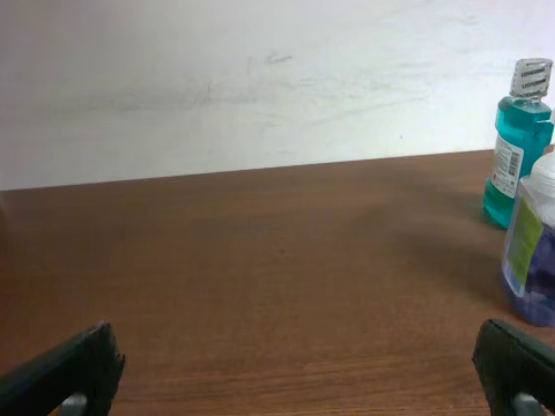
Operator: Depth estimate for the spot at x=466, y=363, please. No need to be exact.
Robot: 0.27 m.
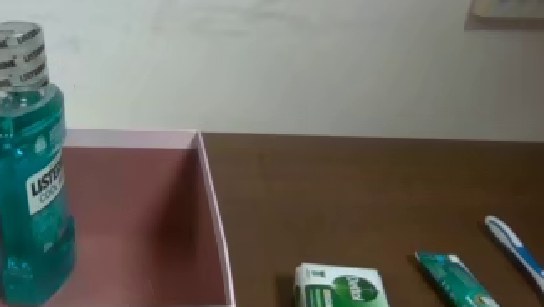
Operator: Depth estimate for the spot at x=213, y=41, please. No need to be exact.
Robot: 0.59 m.
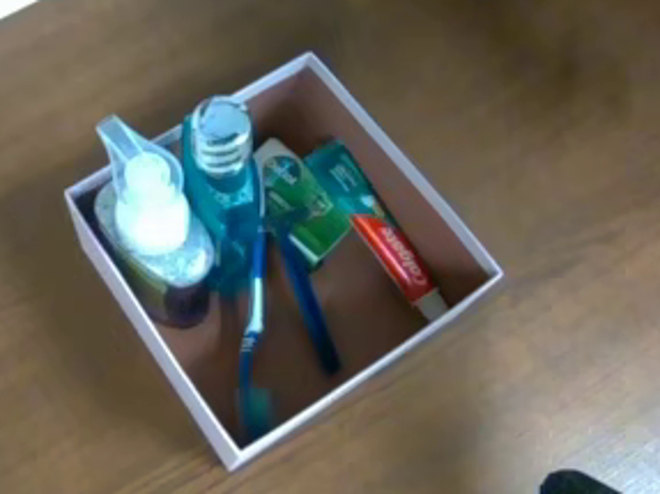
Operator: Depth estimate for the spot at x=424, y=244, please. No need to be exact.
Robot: 0.52 m.
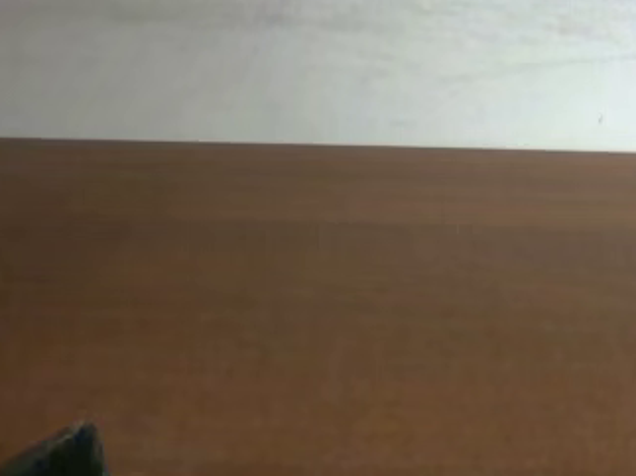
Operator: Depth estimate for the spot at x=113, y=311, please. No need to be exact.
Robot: 0.43 m.
